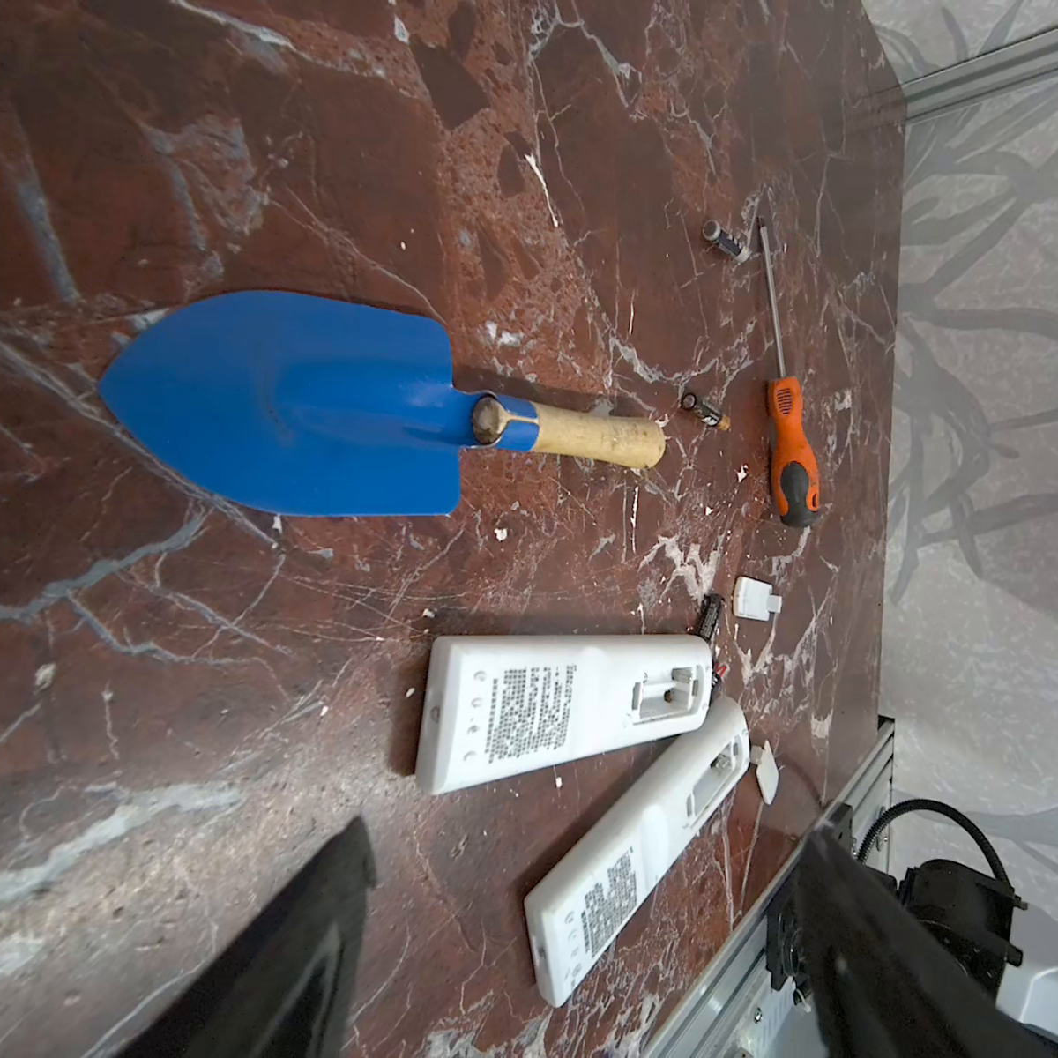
To help a person at the camera spot the white remote at pixel <612, 868>, should I tell them it's right or left of the screwdriver at pixel <793, 472>?
left
If the camera moved only as far as the screwdriver at pixel <793, 472> is away, would it still fall short of the white remote at pixel <612, 868>?
no
So that the arms' paths don't cross, which object should the right-hand arm in the image handle, the white remote at pixel <612, 868> or the screwdriver at pixel <793, 472>?
the screwdriver
If the gripper ignored the item closer to the image's bottom edge, which of the screwdriver at pixel <793, 472> or the white remote at pixel <612, 868> would it pick?
the screwdriver
